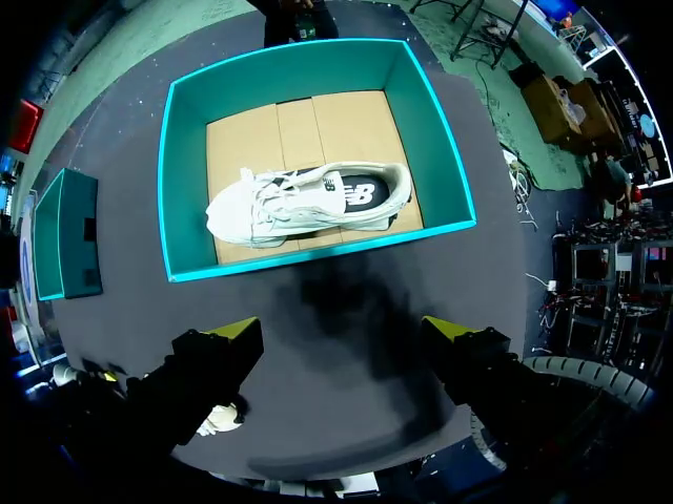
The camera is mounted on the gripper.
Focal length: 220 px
**Question:** Depth of the spot at pixel 486,113 from the viewer?
**Answer:** The camera is 40.0 cm from the spot at pixel 486,113.

**Question:** How much distance separates the camera from the spot at pixel 474,89?
**Answer:** Roughly 40.1 cm from the viewpoint.

**Question:** Farther one, the spot at pixel 231,206 or the spot at pixel 371,85?
**Answer:** It would be the spot at pixel 371,85.

**Question:** Estimate depth: the spot at pixel 260,314.
**Answer:** Looks like 34.1 cm.

